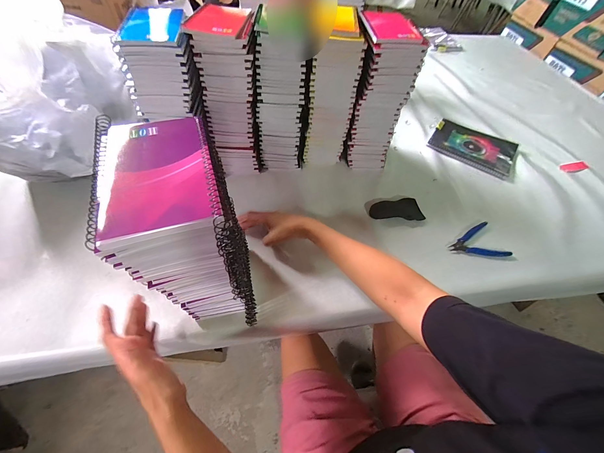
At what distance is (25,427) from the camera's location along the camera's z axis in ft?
2.86

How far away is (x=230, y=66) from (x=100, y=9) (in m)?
0.65

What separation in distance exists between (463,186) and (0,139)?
0.88 m

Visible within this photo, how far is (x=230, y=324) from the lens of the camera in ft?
1.32

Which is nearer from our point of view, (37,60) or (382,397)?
(37,60)

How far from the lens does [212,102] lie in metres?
0.47

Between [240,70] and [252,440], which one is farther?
[252,440]

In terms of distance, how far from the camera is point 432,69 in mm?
938

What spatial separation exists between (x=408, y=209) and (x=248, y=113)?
1.260 feet

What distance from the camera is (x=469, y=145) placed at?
690mm

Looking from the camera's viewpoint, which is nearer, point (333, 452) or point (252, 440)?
point (333, 452)

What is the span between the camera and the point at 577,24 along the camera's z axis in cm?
113.3

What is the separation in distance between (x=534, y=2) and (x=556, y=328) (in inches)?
64.34

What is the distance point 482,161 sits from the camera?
651mm

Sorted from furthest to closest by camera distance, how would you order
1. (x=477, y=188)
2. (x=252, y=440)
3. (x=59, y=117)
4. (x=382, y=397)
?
(x=252, y=440) > (x=477, y=188) > (x=382, y=397) > (x=59, y=117)

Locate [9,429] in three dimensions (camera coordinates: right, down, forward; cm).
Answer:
(-97.5, 67.9, 85.1)

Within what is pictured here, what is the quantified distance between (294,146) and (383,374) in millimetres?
542

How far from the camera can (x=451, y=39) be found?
3.572ft

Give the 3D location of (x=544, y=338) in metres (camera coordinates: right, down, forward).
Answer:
(0.195, 0.090, 0.205)

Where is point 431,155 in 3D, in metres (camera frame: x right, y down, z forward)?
(0.334, -0.184, 0.660)

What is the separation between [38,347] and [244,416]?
792 mm

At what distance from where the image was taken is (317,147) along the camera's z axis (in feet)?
1.95

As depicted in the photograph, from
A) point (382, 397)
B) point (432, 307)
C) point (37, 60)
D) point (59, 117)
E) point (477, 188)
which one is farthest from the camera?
point (477, 188)
